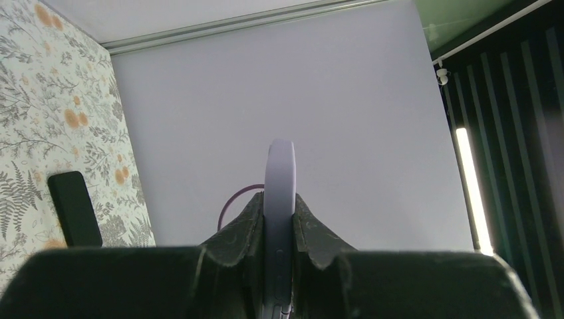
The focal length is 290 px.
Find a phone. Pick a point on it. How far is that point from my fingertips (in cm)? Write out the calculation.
Where the fingertips would meet: at (279, 198), depth: about 14.9 cm
Phone: at (67, 185), depth: about 48.2 cm
Ahead = object depth - fingertip depth = 48.2 - 14.9 = 33.3 cm
Right of the fingertips: about -36.6 cm
Down from the fingertips: about 2.1 cm
Straight-line distance = sqrt(ahead^2 + right^2 + down^2) = sqrt(33.3^2 + (-36.6)^2 + 2.1^2) = 49.5 cm
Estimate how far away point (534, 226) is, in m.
2.04
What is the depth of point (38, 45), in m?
0.51
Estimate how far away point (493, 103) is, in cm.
204.3
